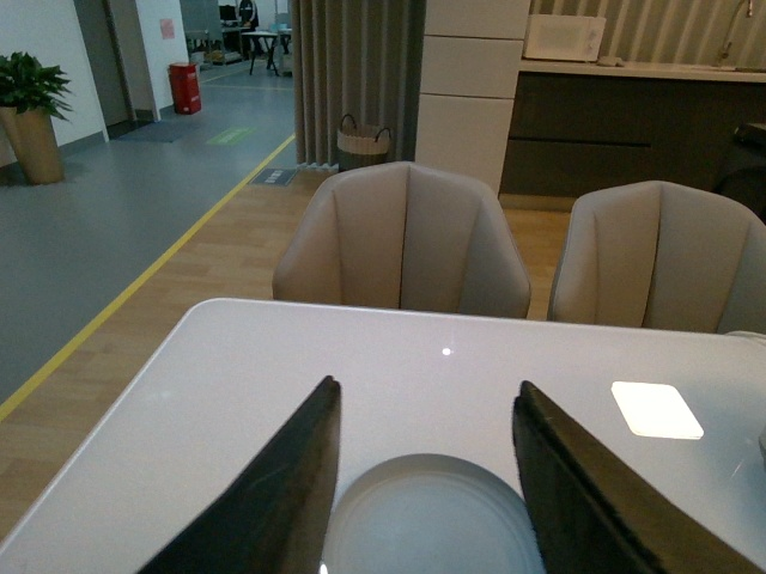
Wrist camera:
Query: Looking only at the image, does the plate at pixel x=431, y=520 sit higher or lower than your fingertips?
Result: lower
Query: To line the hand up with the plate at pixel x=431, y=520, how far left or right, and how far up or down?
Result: right by 3.7 centimeters; down by 33.9 centimeters
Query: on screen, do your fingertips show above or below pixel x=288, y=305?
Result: below
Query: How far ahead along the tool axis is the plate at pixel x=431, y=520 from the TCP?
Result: approx. 20.3 centimeters
